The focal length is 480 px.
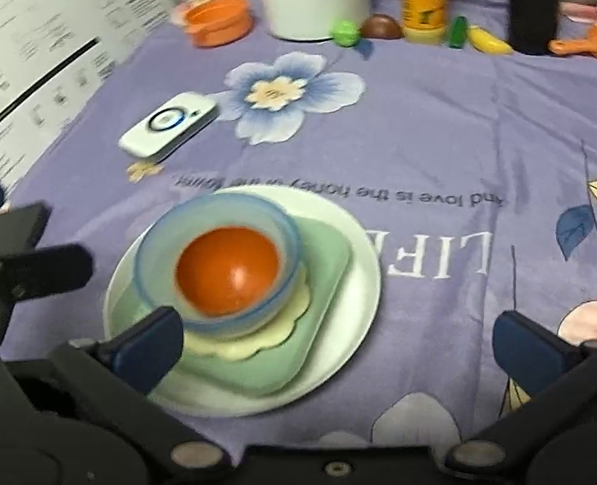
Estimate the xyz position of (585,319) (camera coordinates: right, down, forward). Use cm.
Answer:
(18.5, 5.4, 26.9)

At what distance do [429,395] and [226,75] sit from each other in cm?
43.2

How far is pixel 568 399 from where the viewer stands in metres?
0.065

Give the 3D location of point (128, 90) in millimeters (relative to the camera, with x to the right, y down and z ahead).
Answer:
(-219, -187, 561)

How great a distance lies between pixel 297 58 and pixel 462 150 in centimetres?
24.9

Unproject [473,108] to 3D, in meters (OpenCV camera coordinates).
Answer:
(0.169, -0.129, 0.431)

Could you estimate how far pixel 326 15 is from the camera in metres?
0.543

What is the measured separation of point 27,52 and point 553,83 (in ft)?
2.165

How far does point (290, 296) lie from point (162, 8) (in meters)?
0.669

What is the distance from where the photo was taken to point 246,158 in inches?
16.93

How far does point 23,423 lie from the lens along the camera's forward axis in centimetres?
6.0

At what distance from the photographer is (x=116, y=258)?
0.375 m

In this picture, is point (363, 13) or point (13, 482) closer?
point (13, 482)

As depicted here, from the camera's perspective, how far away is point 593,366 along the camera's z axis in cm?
7.4

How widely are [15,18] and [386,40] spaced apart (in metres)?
0.513

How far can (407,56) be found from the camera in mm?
509

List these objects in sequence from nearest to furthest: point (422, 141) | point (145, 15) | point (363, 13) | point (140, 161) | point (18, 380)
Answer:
point (18, 380) → point (422, 141) → point (140, 161) → point (363, 13) → point (145, 15)

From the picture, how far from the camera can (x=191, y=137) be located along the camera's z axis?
0.469m

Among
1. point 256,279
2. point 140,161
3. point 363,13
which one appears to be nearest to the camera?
point 256,279

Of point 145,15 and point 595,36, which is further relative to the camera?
point 145,15

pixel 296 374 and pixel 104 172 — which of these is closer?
pixel 296 374

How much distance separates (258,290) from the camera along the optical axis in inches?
11.88

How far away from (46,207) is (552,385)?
46.6 cm
